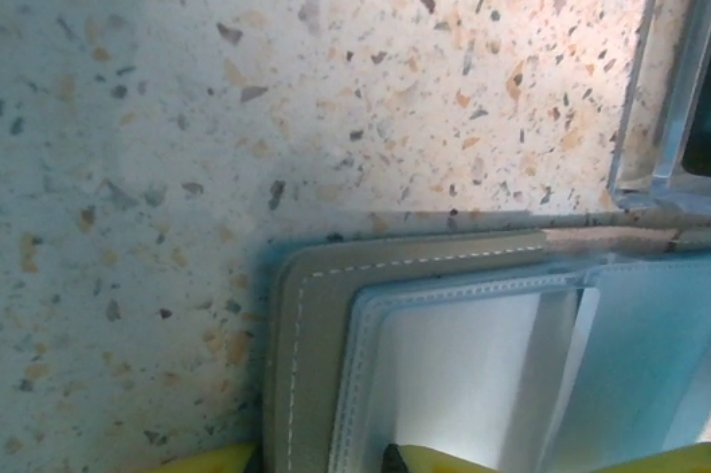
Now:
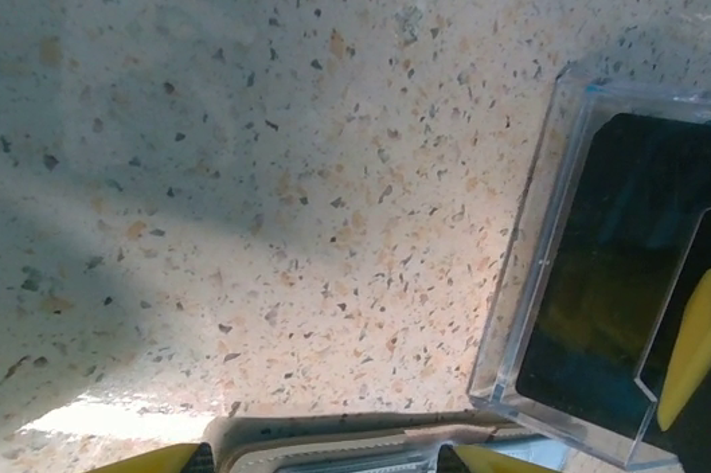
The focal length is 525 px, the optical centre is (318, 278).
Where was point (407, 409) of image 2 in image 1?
[545, 204]
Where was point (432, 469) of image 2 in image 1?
[590, 286]
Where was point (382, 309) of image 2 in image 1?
[493, 22]
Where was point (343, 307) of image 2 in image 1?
[430, 12]
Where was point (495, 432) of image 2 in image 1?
[676, 237]
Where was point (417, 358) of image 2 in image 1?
[552, 117]
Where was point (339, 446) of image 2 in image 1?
[450, 252]
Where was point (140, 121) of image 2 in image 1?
out of view
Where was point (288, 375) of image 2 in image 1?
[356, 137]
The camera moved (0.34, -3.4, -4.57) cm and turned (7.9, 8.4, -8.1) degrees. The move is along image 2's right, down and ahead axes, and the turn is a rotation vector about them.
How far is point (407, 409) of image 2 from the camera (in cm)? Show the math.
Same point in image 1: (545, 204)
Lens distortion: small
Without the rotation = (545, 204) rotated by (-7.9, -8.4, 8.1) degrees = (460, 304)
Disparity in y = 304 - 409 = -105 px
Pixels from centre = 304 - 278 = 26 px
Depth = (focal length × move down - pixels from centre × move ahead) / disparity = (525 × (-3.4) - 26 × (-4.57)) / (-105) = (-1785 - (-118.82)) / (-105) = -1666.18 / (-105) = 15.9 cm
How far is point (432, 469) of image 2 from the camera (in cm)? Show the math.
Same point in image 1: (590, 286)
Lens distortion: small
Without the rotation = (590, 286) rotated by (-7.9, -8.4, 8.1) degrees = (494, 388)
Disparity in y = 388 - 469 = -81 px
Pixels from centre = 388 - 278 = 110 px
Depth = (focal length × move down - pixels from centre × move ahead) / disparity = (525 × (-3.4) - 110 × (-4.57)) / (-81) = (-1785 - (-502.7)) / (-81) = -1282.3 / (-81) = 15.8 cm
